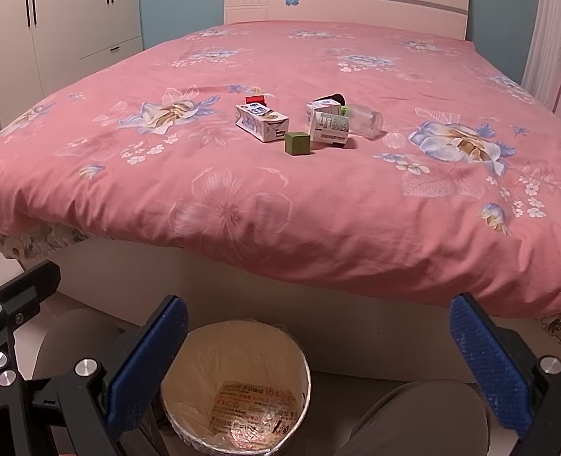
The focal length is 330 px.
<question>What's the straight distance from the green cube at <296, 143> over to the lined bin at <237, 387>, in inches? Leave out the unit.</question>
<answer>22.0</answer>
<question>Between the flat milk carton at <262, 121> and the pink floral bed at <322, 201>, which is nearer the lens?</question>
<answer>pink floral bed</answer>
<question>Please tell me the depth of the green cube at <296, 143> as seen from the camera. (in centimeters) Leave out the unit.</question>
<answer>45.8</answer>
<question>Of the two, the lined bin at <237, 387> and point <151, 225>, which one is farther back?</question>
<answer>lined bin at <237, 387></answer>
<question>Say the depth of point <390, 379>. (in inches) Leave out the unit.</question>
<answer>27.7</answer>
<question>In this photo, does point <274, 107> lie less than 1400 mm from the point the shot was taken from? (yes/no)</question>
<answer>yes</answer>
